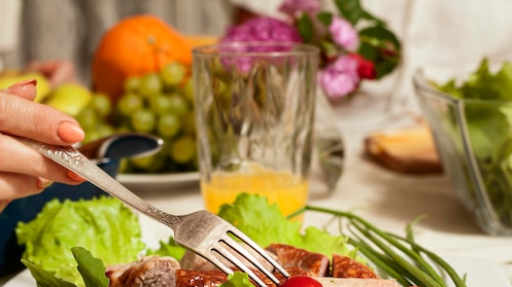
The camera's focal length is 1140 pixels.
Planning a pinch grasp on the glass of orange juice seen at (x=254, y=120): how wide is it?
Around 85 mm
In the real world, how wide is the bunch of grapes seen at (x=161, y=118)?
Around 87 mm
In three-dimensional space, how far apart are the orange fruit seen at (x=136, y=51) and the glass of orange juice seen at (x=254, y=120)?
Around 292 mm
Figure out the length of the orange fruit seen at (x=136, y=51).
Around 95 mm
